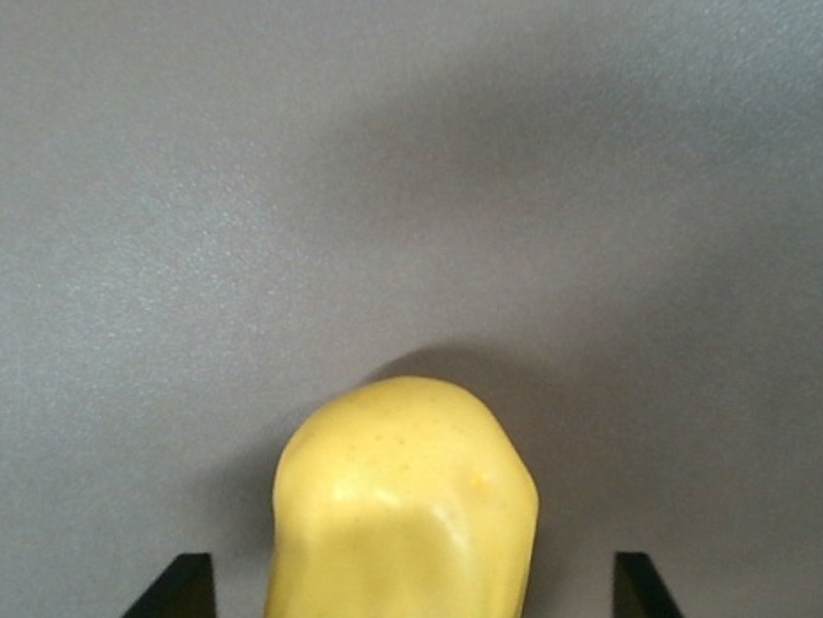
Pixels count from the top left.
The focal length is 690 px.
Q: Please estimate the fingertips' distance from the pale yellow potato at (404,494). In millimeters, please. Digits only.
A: 47
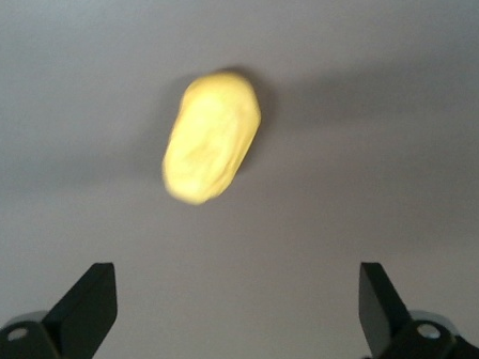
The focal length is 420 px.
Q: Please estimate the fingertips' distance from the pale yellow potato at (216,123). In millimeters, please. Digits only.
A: 136
